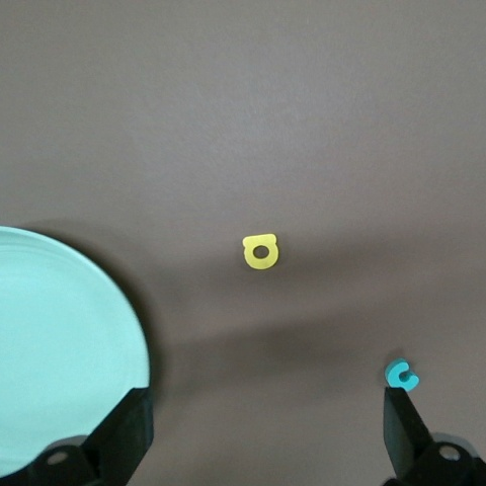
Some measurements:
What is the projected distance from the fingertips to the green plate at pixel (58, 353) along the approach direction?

about 4.7 inches

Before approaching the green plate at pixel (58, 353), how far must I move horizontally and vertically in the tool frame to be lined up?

left by 6.4 inches, down by 1.0 inches

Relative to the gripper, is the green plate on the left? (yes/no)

yes

